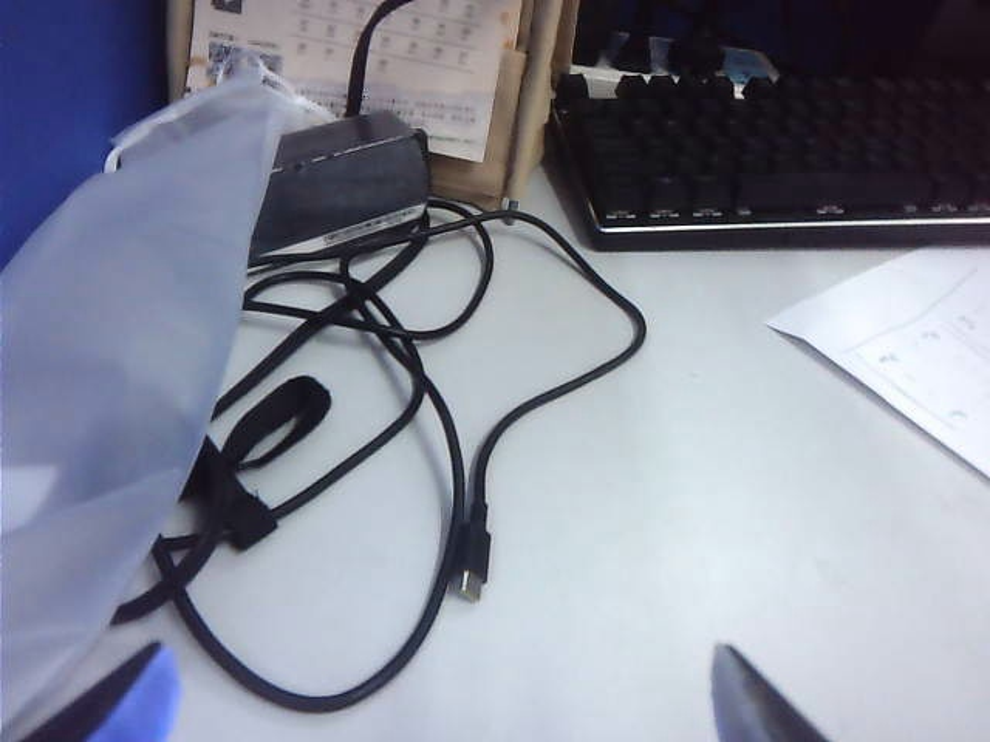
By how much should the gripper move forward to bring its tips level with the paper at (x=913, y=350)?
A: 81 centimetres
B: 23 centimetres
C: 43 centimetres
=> B
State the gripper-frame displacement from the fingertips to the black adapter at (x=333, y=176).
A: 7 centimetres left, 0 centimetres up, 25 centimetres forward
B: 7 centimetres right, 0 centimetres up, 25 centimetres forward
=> A
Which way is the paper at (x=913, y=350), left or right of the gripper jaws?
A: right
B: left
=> A
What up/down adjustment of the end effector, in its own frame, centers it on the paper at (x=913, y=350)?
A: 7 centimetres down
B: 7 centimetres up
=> A
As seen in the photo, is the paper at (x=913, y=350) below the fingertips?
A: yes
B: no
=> B
